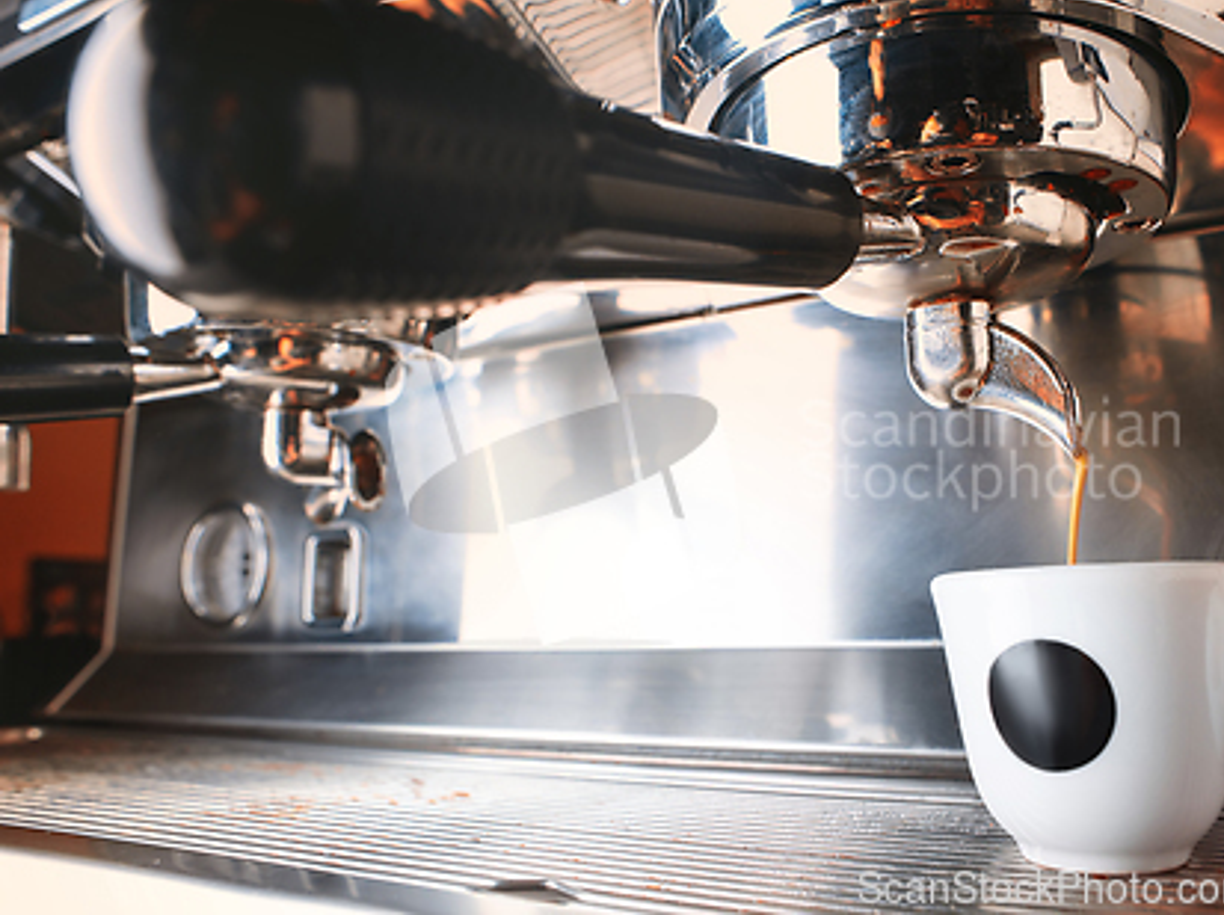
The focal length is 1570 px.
Quick check: width of the black rubber grip at column 345, row 149? Reply in plain English. Answer: Around 40 millimeters, I'd say.
How long is the pressure gauge from one end to the other? Reply in plain English. Answer: Around 47 millimeters long.
